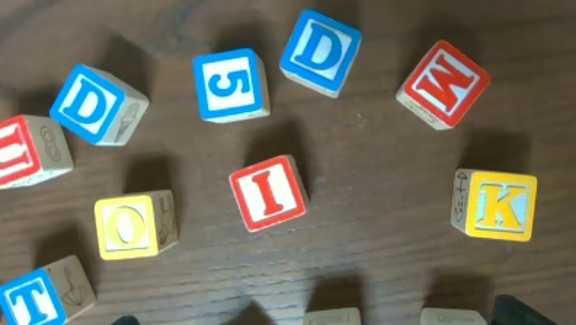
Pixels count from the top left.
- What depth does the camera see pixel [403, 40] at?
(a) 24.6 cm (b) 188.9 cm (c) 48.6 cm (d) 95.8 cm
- a
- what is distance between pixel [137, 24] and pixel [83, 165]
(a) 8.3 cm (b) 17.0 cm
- a
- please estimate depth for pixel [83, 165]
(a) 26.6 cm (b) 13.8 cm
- a
